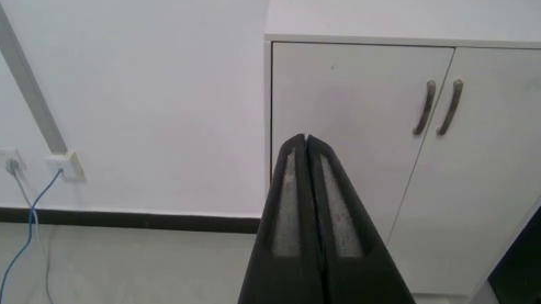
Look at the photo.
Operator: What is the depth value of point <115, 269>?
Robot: That's 115.2 centimeters.
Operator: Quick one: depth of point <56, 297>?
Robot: The camera is 108.6 centimeters from point <56, 297>.
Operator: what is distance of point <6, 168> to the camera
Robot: Roughly 110.6 centimeters from the viewpoint.
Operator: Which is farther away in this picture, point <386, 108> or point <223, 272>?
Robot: Point <223, 272>, by depth.
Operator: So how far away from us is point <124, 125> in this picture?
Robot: The depth is 99.5 centimeters.
